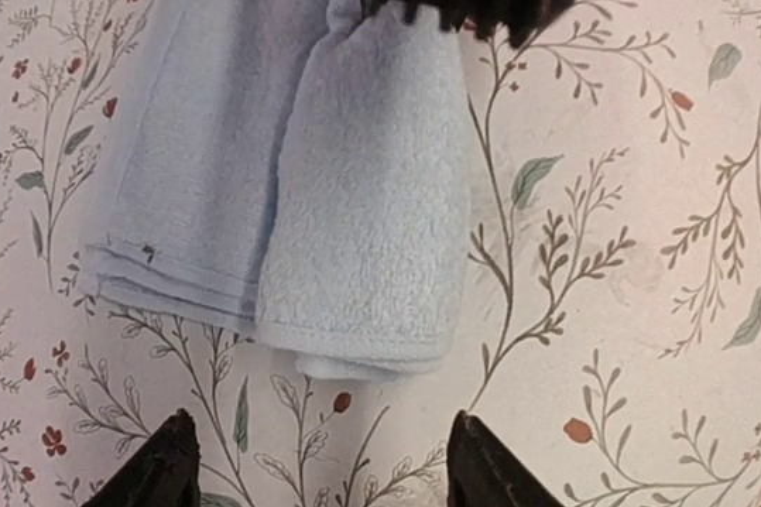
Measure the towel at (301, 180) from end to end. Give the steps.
Actual size ~ 12.9 cm
Endpoints: (247, 335), (361, 10)
Apparent size = sqrt((361 - 247)**2 + (335 - 10)**2) = 344 px
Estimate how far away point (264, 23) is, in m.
0.218
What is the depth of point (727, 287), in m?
0.131
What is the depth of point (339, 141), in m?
0.141
